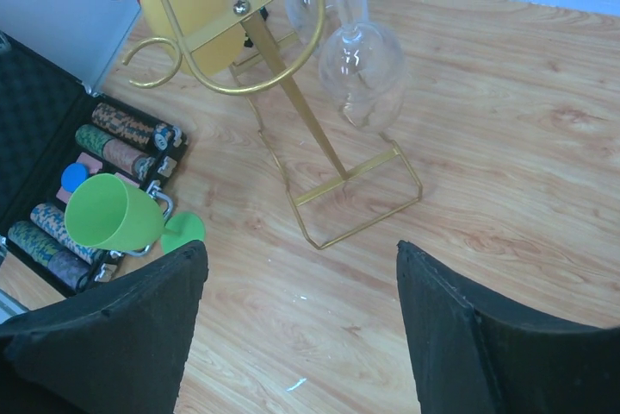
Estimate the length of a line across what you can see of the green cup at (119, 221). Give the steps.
True size ~ 10.3 cm
Opposite edges: (71, 197), (155, 239)
Size in pixels = sqrt((155 - 71)**2 + (239 - 197)**2) = 94 px
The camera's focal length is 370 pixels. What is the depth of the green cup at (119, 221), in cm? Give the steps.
Distance from the camera = focal length * true size / size in pixels = 370 * 10.3 / 94 = 40.5 cm
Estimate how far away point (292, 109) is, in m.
0.561
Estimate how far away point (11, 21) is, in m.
0.589
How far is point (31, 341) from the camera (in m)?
0.059
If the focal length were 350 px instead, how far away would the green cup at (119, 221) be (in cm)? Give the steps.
Distance from the camera = focal length * true size / size in pixels = 350 * 10.3 / 94 = 38.4 cm
